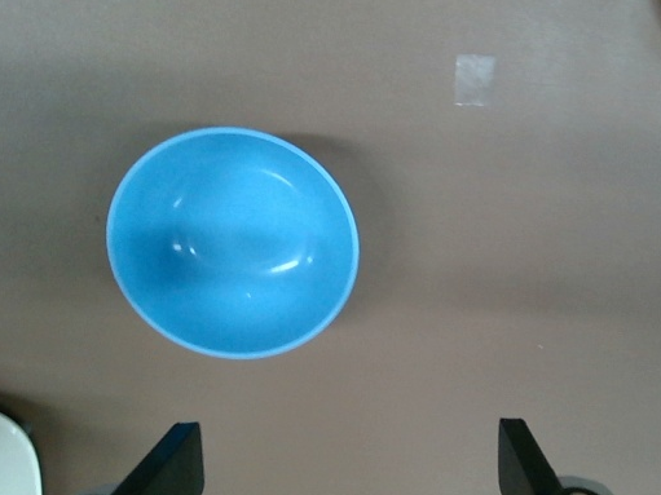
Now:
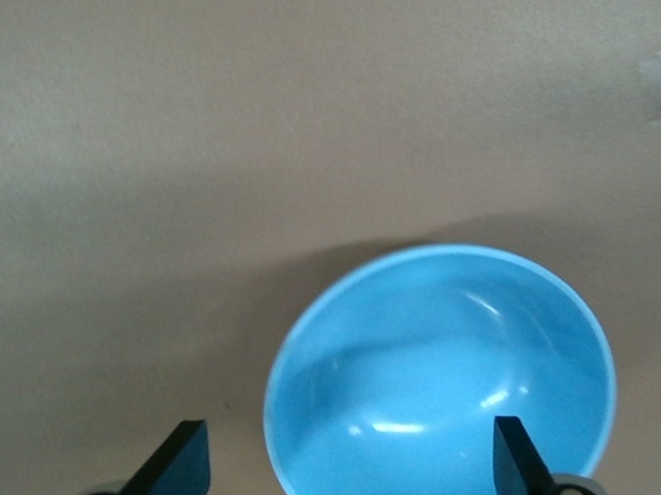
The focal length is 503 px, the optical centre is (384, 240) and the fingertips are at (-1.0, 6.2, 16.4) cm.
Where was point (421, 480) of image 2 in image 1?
[215, 301]
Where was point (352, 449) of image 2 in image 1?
[171, 260]
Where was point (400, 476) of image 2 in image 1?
[201, 292]
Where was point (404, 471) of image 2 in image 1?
[205, 290]
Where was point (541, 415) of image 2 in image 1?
[314, 282]
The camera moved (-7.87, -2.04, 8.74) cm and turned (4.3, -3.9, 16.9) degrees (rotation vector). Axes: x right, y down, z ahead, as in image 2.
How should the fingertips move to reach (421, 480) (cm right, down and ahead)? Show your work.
Same point in image 1: (215, 301)
Lens distortion: small
With the camera's turn undone = (215, 301) rotated by (-4.3, 3.9, -16.9) degrees = (280, 379)
Parallax in x = 280 - 421 = -141 px
Pixels from centre = 280 - 384 = -104 px
Depth = (focal length * move right - pixels from centre * move ahead) / parallax = (503 * (-7.87) - (-104) * 8.74) / (-141) = (-3958.61 - (-908.96)) / (-141) = -3049.65 / (-141) = 21.6 cm
Right of the camera = (x - centre x) * depth / focal length = (421 - 384) * 21.6 / 503 = 1.6 cm
Down from the camera = (y - centre y) * depth / focal length = (480 - 240) * 21.6 / 503 = 10.3 cm
Offset = (right, down, depth) - fingertips = (1.6, 10.3, 21.6) - (-1.0, 6.2, 16.4) = (2.6, 4.1, 5.2) cm
Would the fingertips close on that exact spot? no
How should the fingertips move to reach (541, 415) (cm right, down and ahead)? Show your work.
Same point in image 1: (314, 282)
Lens distortion: small
With the camera's turn undone = (314, 282) rotated by (-4.3, 3.9, -16.9) degrees = (368, 333)
Parallax in x = 368 - 541 = -173 px
Pixels from centre = 368 - 384 = -16 px
Depth = (focal length * move right - pixels from centre * move ahead) / parallax = (503 * (-7.87) - (-16) * 8.74) / (-173) = (-3958.61 - (-139.84)) / (-173) = -3818.77 / (-173) = 22.1 cm
Right of the camera = (x - centre x) * depth / focal length = (541 - 384) * 22.1 / 503 = 6.9 cm
Down from the camera = (y - centre y) * depth / focal length = (415 - 240) * 22.1 / 503 = 7.7 cm
Offset = (right, down, depth) - fingertips = (6.9, 7.7, 22.1) - (-1.0, 6.2, 16.4) = (7.9, 1.5, 5.7) cm
Would the fingertips close on that exact spot? no
